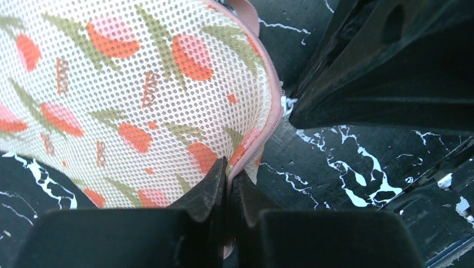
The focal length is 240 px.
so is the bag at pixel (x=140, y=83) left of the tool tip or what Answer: Yes.
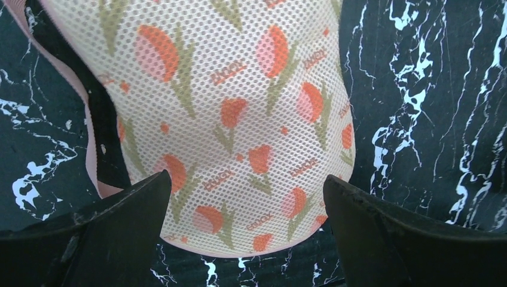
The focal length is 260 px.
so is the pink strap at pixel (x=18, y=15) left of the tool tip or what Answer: Yes.
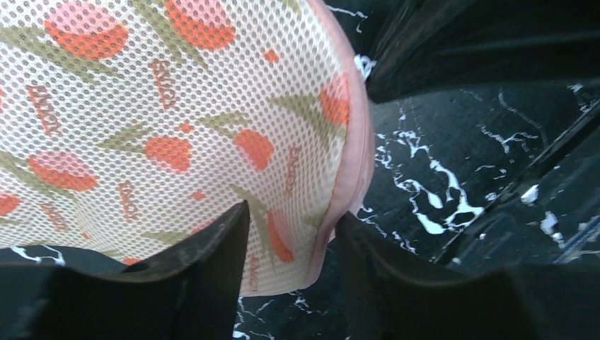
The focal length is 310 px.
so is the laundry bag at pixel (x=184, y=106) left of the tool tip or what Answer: Yes.
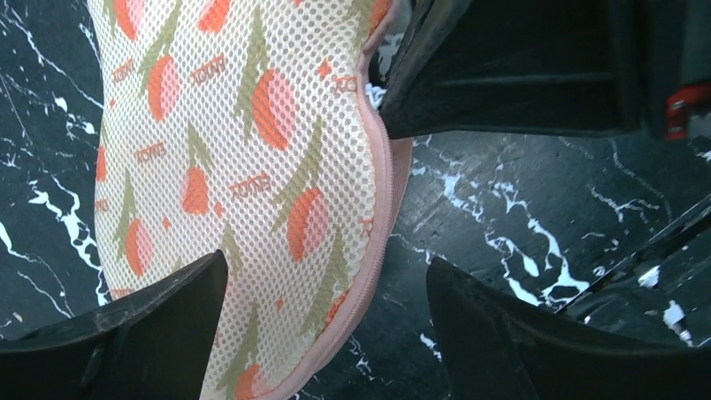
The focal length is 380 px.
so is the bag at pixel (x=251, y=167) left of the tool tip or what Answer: Yes.
